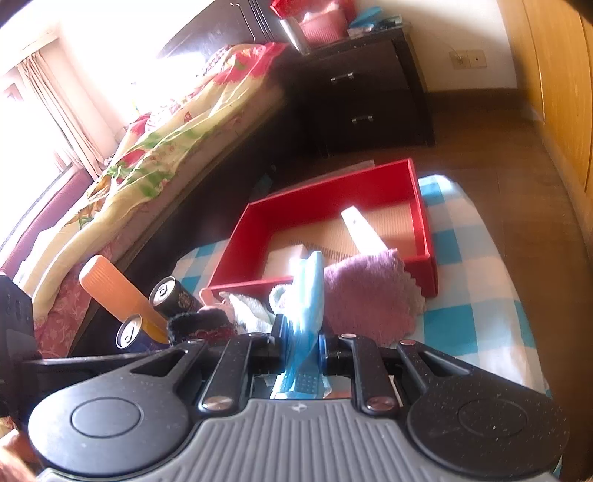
Input: Give me the range from the camera to the surface at 440,179. Round it.
Output: 0.39 m.
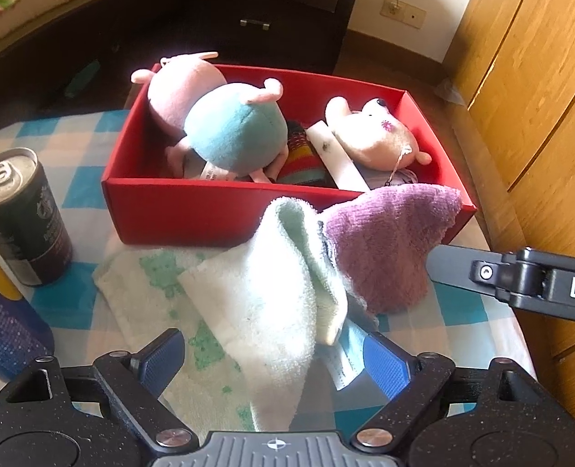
Input: Give me the range from the camera to the surface at 327,308. Round it.
Output: 0.19 m.
